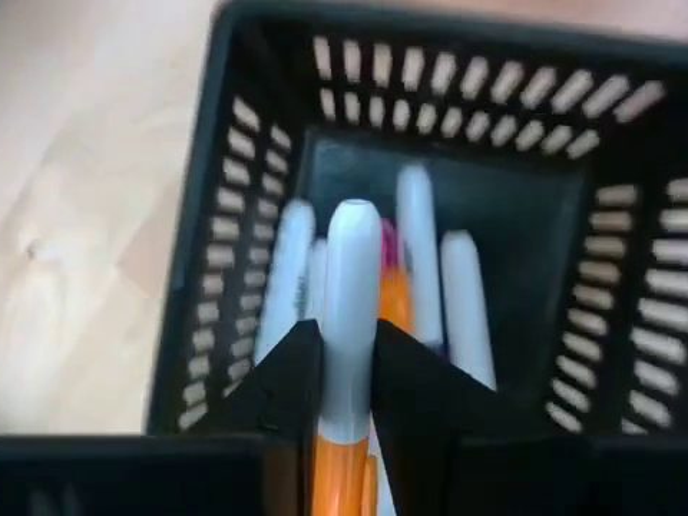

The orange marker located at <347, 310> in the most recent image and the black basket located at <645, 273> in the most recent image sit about 76 mm from each other.
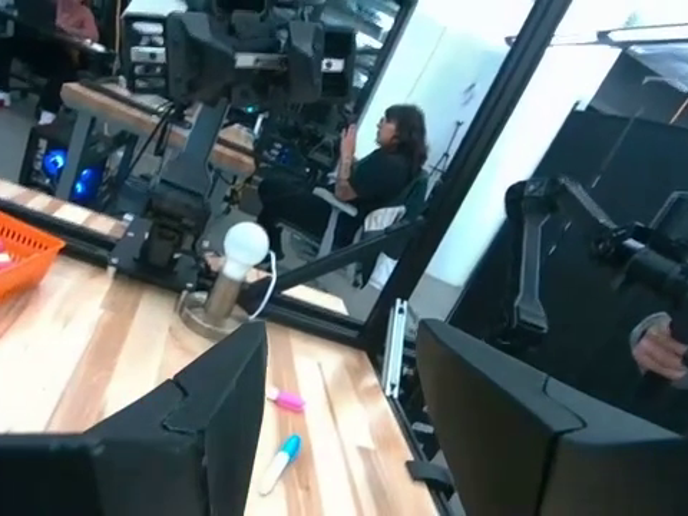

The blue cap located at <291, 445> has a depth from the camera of 477 mm.
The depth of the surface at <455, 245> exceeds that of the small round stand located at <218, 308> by 3059 mm.
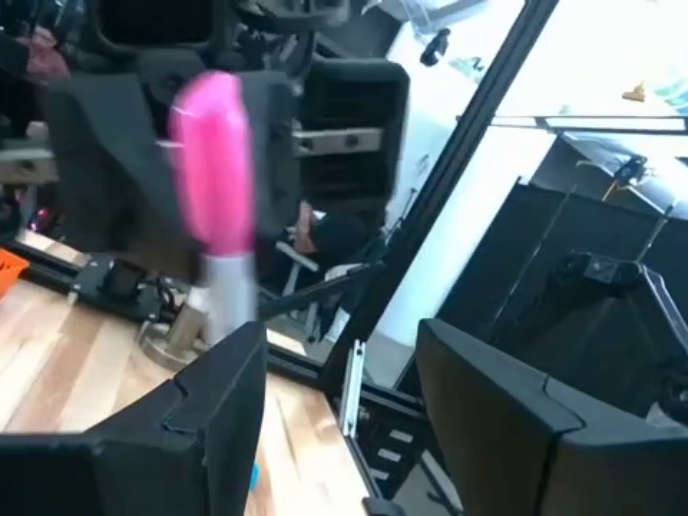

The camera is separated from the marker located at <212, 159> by 93 mm.
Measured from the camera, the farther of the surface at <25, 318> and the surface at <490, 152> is the surface at <490, 152>.
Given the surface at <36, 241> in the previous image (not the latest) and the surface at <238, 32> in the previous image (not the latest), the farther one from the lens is the surface at <36, 241> in the previous image (not the latest).
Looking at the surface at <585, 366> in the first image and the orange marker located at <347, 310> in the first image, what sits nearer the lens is the orange marker located at <347, 310> in the first image.
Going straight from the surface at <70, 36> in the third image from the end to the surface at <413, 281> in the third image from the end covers 145 mm.
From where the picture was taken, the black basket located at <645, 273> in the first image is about 117 mm away.
